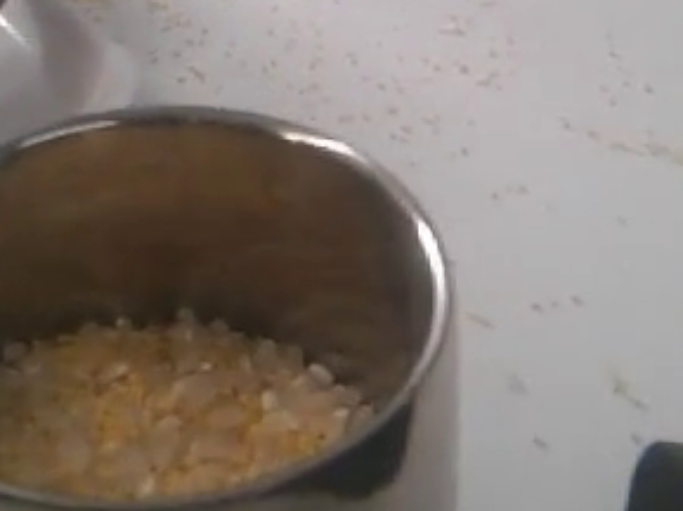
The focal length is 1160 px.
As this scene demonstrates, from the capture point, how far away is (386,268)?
0.147 meters

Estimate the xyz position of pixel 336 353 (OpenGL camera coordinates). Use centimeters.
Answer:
(-0.1, -1.3, -16.3)

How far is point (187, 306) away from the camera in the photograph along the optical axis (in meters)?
0.169

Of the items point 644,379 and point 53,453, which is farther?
point 644,379

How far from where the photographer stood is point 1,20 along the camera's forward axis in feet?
1.015

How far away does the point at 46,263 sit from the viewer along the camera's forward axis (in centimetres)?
15.8

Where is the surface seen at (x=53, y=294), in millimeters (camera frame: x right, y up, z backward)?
(-41, -6, -162)

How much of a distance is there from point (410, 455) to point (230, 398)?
1.64 inches

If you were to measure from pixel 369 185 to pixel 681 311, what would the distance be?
0.396 ft

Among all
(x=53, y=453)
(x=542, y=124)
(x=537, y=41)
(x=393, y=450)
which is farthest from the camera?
(x=537, y=41)

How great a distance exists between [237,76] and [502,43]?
0.243ft

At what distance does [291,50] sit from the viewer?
322mm

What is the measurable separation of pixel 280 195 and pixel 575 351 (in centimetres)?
10.0

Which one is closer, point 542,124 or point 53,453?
point 53,453

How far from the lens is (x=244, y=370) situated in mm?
163

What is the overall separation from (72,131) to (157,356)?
0.035 m

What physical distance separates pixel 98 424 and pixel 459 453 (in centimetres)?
8.4

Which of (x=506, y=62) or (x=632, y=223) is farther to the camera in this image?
(x=506, y=62)

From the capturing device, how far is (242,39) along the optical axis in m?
0.327

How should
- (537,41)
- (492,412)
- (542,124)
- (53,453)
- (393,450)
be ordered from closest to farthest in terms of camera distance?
1. (393,450)
2. (53,453)
3. (492,412)
4. (542,124)
5. (537,41)

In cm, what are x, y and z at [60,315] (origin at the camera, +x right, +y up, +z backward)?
(-4.0, -0.9, -16.4)

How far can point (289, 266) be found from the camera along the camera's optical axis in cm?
16.1

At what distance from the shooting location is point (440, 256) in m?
0.135
